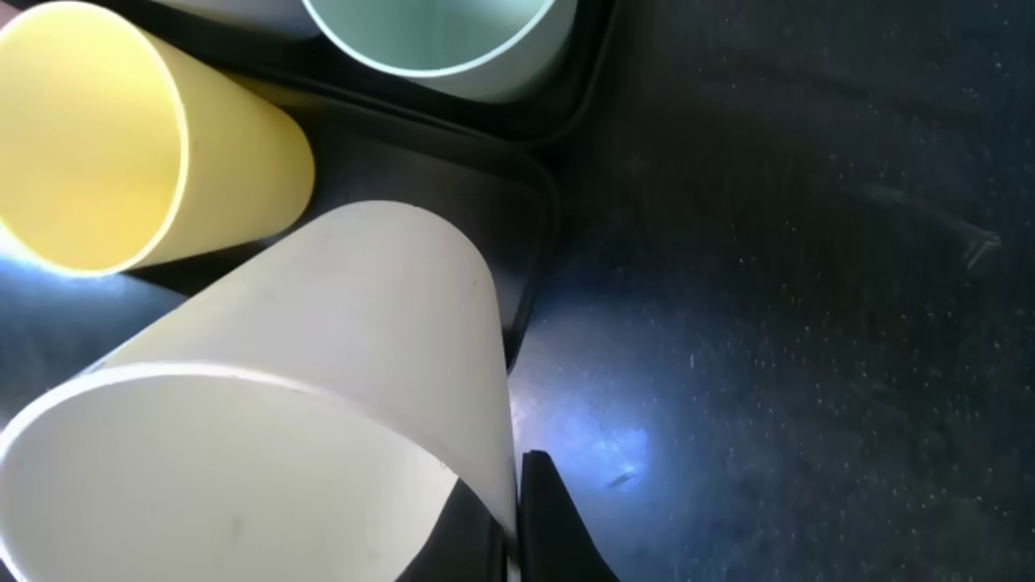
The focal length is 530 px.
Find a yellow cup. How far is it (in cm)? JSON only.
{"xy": [147, 162], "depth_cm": 18.0}
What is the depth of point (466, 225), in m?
0.21
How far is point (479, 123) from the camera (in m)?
0.21
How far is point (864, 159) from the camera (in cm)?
18.9
